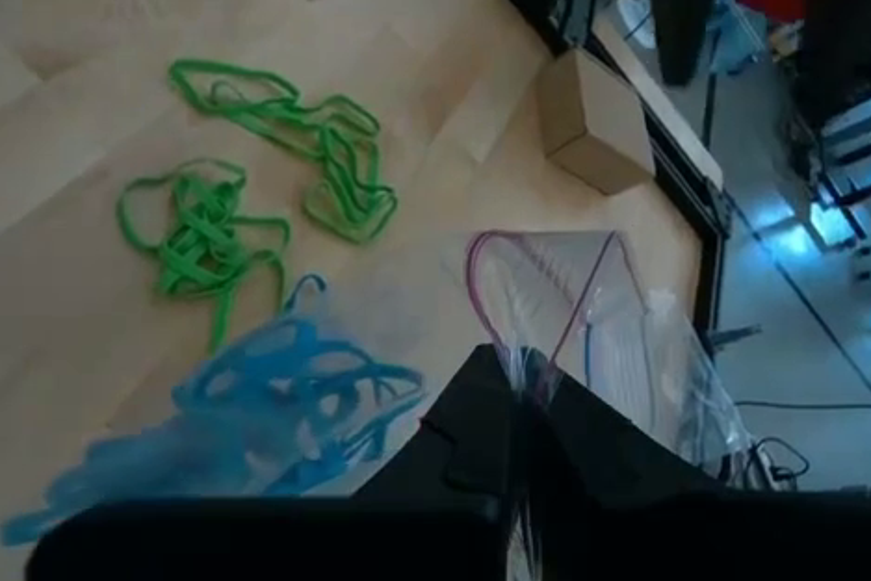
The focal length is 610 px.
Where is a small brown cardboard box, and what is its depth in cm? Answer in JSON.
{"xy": [597, 143], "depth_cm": 54.2}
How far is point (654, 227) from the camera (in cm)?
66.2
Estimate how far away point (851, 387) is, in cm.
318.8
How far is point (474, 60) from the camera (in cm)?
54.4
